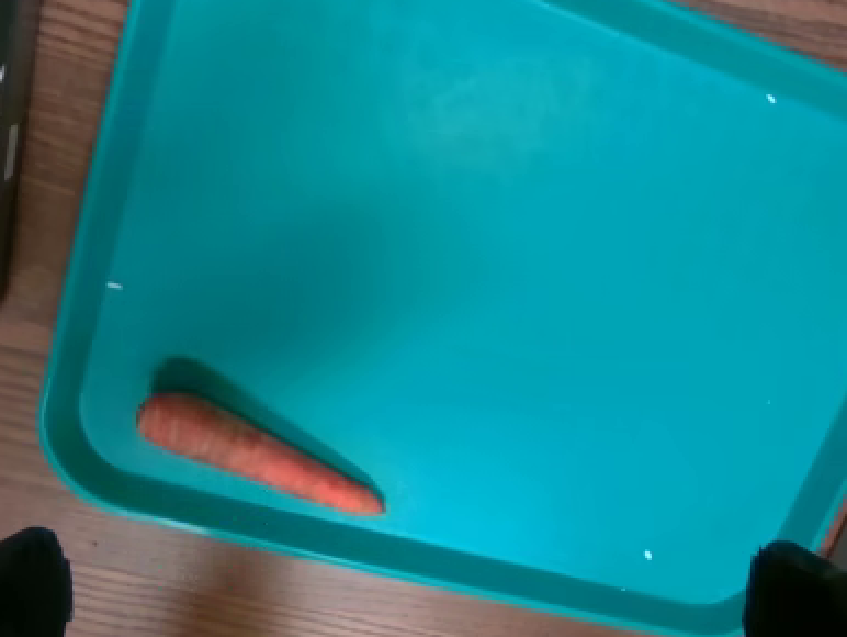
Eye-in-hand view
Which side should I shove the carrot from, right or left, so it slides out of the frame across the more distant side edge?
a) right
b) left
b) left
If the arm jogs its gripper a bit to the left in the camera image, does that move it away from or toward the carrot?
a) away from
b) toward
b) toward
